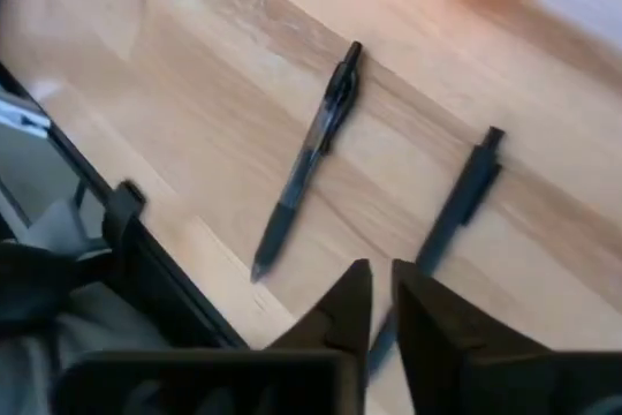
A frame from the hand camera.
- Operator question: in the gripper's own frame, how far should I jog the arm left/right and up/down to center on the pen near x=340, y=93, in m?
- left: 0.012 m; up: 0.045 m
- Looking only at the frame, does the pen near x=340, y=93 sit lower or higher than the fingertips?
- higher
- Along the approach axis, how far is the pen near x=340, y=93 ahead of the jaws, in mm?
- about 85 mm
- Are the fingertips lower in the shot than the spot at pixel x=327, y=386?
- no
